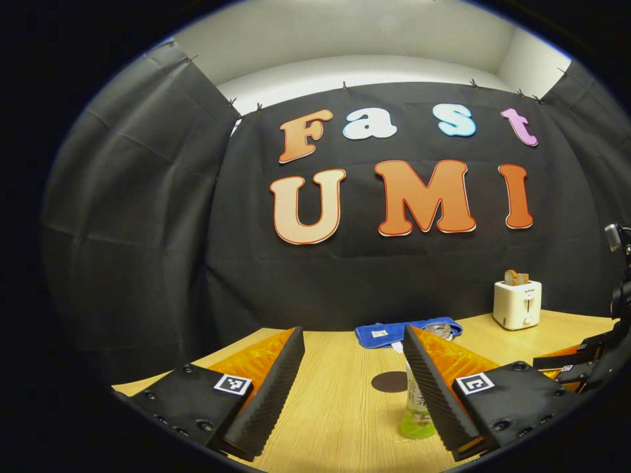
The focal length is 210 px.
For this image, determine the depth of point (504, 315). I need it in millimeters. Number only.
405
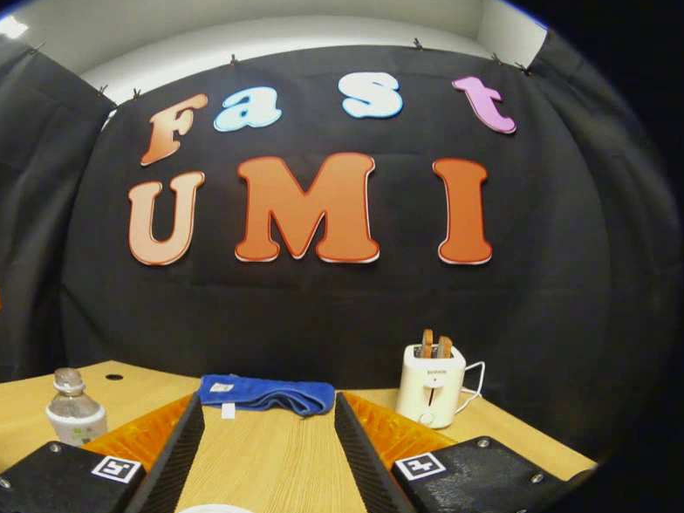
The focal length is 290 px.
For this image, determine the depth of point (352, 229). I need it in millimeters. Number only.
669
